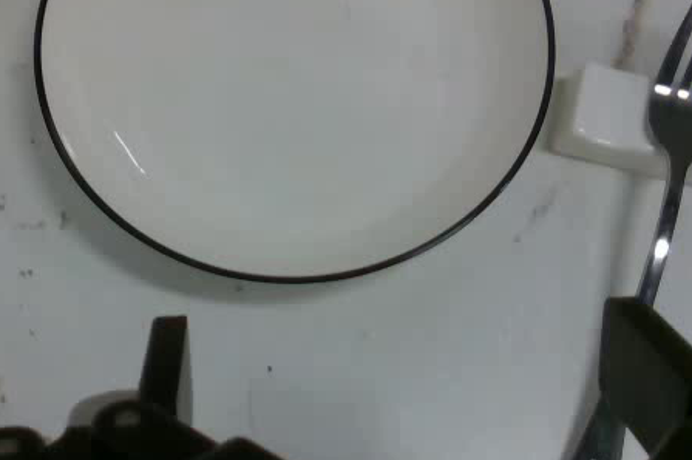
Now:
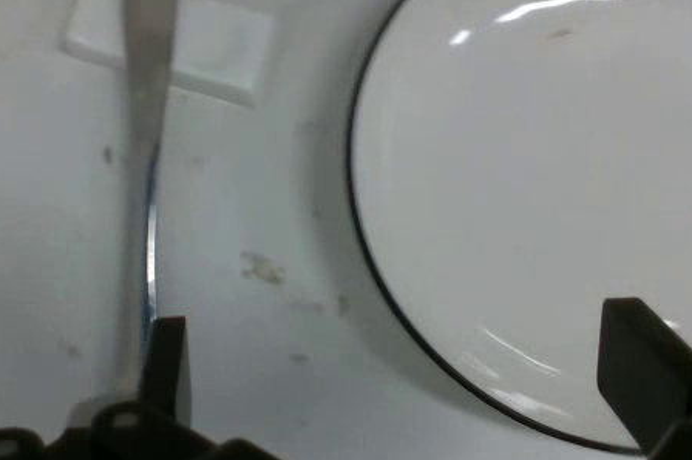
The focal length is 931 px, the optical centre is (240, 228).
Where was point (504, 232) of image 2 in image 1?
[201, 129]
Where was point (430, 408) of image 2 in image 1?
[153, 297]
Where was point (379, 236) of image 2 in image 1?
[77, 138]
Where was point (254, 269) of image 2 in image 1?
out of view
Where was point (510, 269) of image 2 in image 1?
[210, 160]
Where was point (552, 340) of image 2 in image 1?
[253, 215]
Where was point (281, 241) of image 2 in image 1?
[2, 171]
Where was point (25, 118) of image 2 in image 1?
out of view
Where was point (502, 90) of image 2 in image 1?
[185, 9]
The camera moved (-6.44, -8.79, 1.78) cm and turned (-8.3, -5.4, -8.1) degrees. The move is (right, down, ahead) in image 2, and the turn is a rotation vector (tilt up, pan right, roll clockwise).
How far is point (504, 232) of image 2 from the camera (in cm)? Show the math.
Same point in image 1: (201, 129)
Lens distortion: small
Without the rotation = (201, 129) rotated by (8.3, 5.4, 8.1) degrees = (313, -9)
Shift in y = -9 - 232 = -241 px
Pixels from centre = -9 - 228 = -237 px
Depth = (focal length * move down - pixels from centre * move ahead) / shift = (931 * (-8.79) - (-237) * 1.78) / (-241) = (-8183.49 - (-421.86)) / (-241) = -7761.63 / (-241) = 32.2 cm
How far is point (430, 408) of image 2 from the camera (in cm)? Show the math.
Same point in image 1: (153, 297)
Lens distortion: small
Without the rotation = (153, 297) rotated by (8.3, 5.4, 8.1) degrees = (242, 156)
Shift in y = 156 - 408 = -252 px
Pixels from centre = 156 - 228 = -72 px
Depth = (focal length * move down - pixels from centre * move ahead) / shift = (931 * (-8.79) - (-72) * 1.78) / (-252) = (-8183.49 - (-128.16)) / (-252) = -8055.33 / (-252) = 32.0 cm
